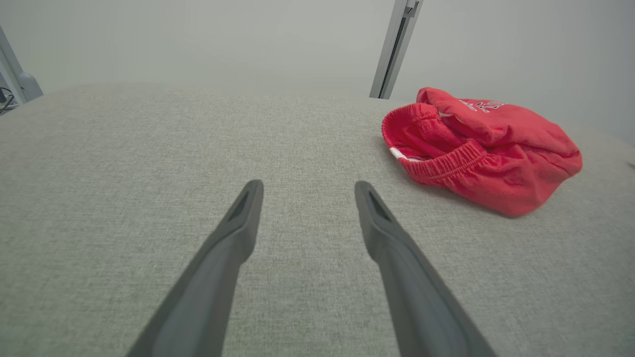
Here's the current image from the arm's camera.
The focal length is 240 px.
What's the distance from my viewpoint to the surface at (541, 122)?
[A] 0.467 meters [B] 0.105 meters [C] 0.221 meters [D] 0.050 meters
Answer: C
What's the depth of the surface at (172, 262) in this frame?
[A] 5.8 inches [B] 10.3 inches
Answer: A
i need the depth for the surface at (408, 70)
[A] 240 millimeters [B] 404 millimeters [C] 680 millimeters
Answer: C
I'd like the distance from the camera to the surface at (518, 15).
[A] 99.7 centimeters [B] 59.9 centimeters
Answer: B
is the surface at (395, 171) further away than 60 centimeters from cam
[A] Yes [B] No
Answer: B
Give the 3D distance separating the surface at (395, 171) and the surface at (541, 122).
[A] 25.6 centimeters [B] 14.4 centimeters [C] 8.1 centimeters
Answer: B
